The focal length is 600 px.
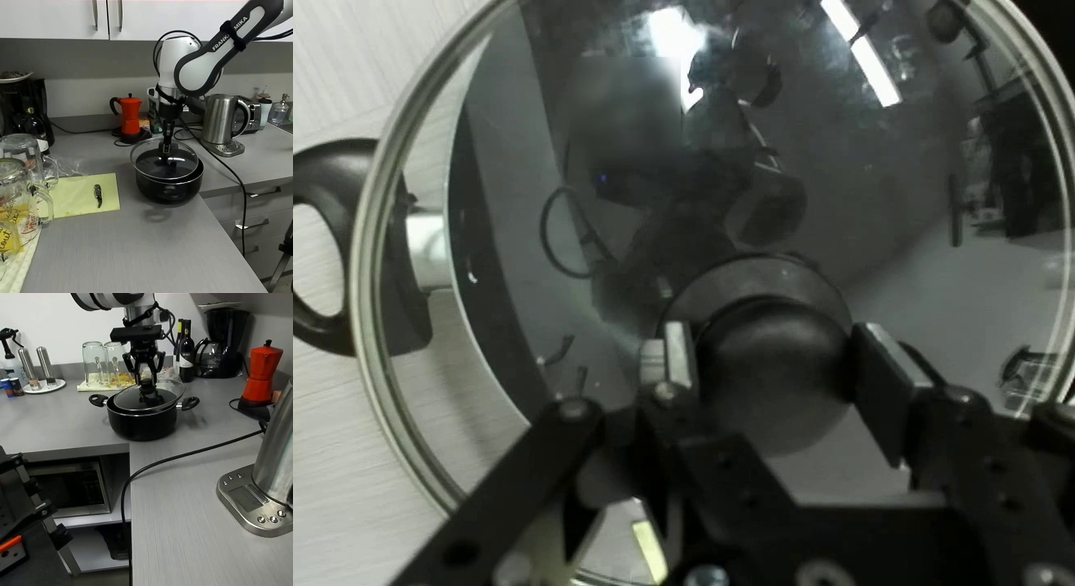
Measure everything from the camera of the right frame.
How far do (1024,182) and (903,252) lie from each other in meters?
0.047

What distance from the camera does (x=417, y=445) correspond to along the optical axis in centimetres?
21.4

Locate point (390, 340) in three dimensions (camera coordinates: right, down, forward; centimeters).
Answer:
(-10.1, 1.6, 20.3)

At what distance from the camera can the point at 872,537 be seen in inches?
3.56

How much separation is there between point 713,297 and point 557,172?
7.1 cm

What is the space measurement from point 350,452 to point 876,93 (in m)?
0.366

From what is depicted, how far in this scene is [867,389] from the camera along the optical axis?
15.9 cm

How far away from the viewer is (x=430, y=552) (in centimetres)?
8.2

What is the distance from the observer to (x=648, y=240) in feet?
0.671

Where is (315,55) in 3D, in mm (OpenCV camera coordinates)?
(-180, -116, 286)

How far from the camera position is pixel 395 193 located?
7.35 inches

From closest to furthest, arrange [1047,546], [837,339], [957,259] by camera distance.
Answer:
[1047,546]
[837,339]
[957,259]

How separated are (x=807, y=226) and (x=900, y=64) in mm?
59

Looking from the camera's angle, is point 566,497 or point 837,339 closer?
point 566,497

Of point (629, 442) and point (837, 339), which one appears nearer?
point (629, 442)

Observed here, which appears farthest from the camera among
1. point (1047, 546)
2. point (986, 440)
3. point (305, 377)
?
point (305, 377)

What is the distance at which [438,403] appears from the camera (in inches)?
14.19

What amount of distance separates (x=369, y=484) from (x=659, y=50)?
342 millimetres

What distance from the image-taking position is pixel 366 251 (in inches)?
7.50

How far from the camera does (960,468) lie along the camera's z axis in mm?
98

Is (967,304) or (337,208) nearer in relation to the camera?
(337,208)

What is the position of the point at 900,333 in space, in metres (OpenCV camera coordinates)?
(0.079, 0.015, 0.222)

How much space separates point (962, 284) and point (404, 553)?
1.280 ft
